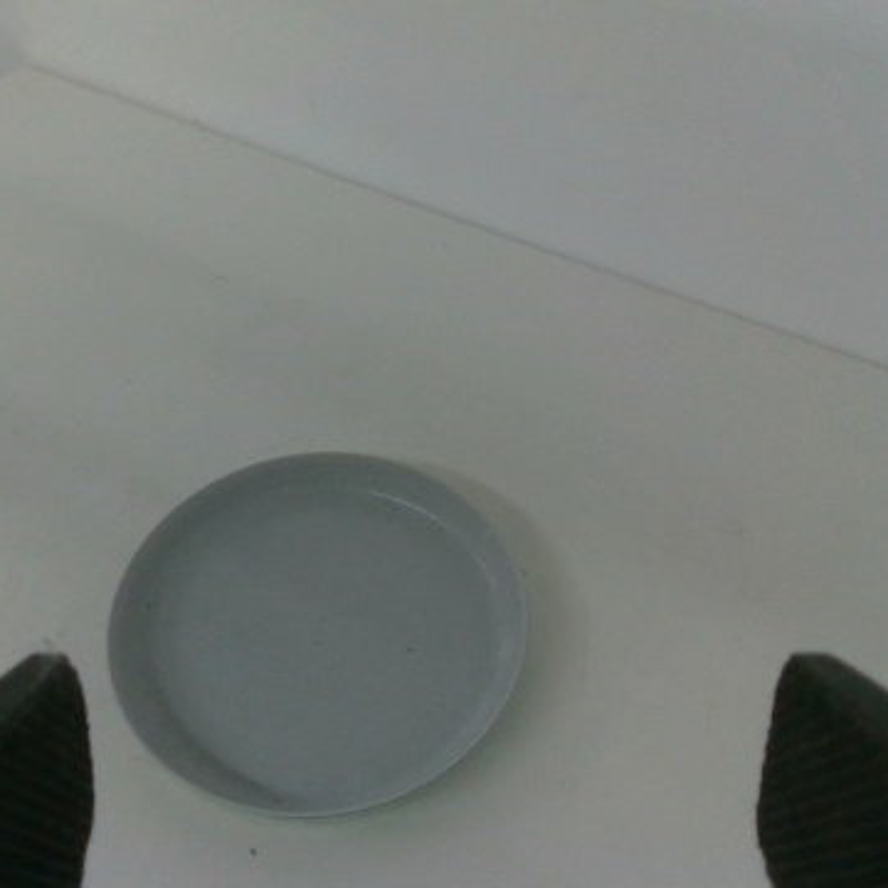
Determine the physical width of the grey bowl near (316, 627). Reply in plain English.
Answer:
The real width of the grey bowl near (316, 627) is roughly 0.189 m.
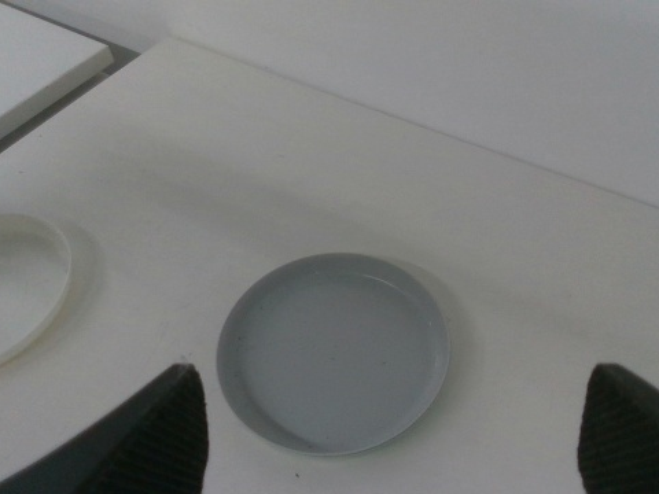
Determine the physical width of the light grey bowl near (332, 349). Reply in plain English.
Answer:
The real width of the light grey bowl near (332, 349) is roughly 0.189 m.
